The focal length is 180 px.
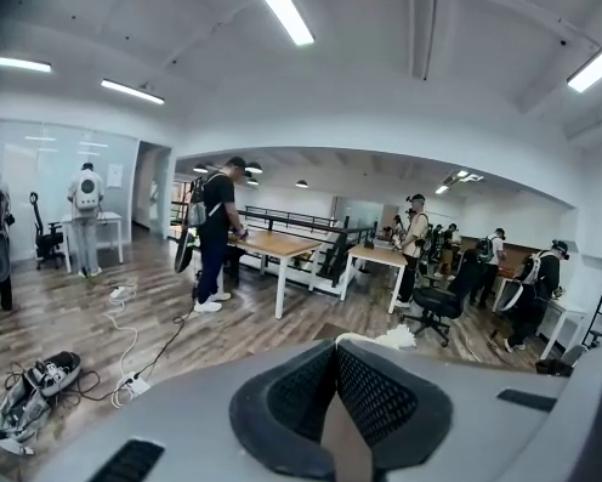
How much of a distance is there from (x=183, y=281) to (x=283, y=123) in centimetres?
279.7

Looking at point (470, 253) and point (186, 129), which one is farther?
point (186, 129)

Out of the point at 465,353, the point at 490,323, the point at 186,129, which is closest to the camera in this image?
the point at 465,353

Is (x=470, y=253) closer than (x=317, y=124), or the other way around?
(x=470, y=253)

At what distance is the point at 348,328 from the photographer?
1.812 m

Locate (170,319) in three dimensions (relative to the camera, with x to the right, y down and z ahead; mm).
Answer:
(-1306, 747, 1573)

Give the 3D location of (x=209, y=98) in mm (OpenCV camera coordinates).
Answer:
(-2130, -3109, 3389)

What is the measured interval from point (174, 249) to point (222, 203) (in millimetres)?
2813

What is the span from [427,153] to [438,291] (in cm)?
173.3

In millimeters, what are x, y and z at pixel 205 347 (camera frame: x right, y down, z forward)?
(-815, 862, 1335)

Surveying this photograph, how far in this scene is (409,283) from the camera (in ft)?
7.728

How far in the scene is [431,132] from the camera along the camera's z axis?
1807mm

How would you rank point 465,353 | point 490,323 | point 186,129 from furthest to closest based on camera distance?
point 186,129, point 490,323, point 465,353

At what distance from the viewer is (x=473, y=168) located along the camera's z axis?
1.599m

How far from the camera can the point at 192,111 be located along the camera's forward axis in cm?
367.9

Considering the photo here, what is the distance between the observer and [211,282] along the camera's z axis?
1872 millimetres

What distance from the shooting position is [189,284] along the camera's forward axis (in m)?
2.346

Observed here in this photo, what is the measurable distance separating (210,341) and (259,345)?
42.3cm

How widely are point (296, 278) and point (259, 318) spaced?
115.3 centimetres

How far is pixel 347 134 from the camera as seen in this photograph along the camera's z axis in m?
2.303

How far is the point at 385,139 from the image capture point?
6.847 feet

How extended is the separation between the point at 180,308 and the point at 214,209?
3.696 feet
